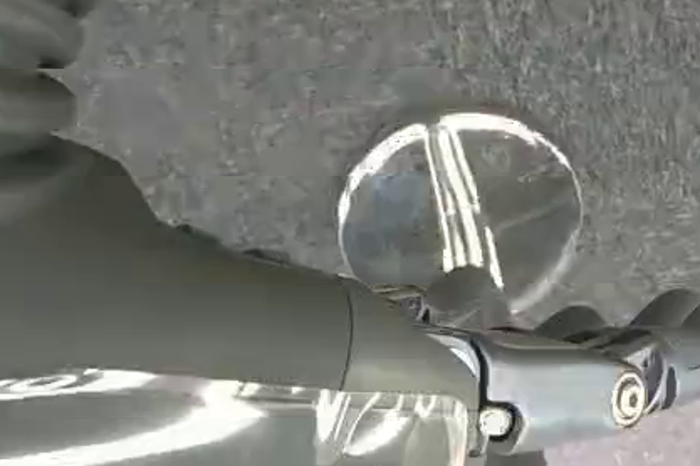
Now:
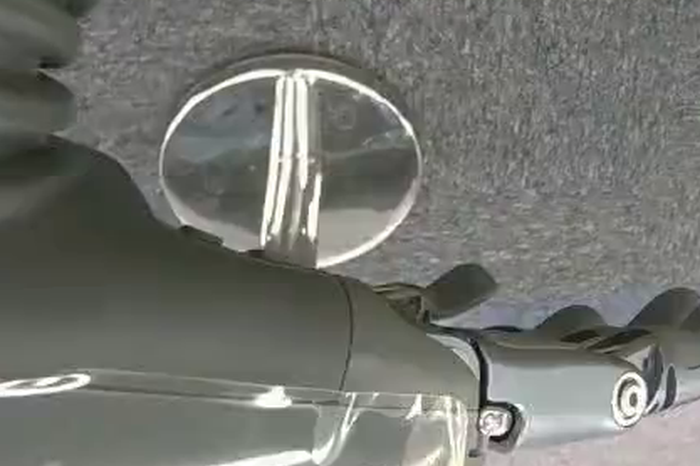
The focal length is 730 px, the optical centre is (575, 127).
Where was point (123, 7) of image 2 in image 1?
[283, 100]
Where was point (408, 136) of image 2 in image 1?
[563, 167]
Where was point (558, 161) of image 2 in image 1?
out of view
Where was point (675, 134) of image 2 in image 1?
out of view
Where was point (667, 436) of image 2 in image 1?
out of view
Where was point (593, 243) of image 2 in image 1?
out of view
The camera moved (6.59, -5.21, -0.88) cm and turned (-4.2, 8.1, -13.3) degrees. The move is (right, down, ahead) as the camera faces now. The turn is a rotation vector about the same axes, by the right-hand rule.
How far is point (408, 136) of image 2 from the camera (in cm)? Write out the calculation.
Same point in image 1: (563, 167)
Lens distortion: small
Without the rotation = (563, 167) rotated by (4.2, -8.1, 13.3) degrees = (457, 98)
Parallax in x = 457 - 408 = 49 px
Pixels from centre = 457 - 575 = -118 px
Depth = (focal length * move right - pixels from centre * move ahead) / parallax = (730 * 6.59 - (-118) * (-0.88)) / 49 = (4810.7 - 103.84) / 49 = 4706.86 / 49 = 96.1 cm
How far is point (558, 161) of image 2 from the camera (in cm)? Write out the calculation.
Same point in image 1: out of view, so can't triangulate
Depth by eye: about 108.7 cm
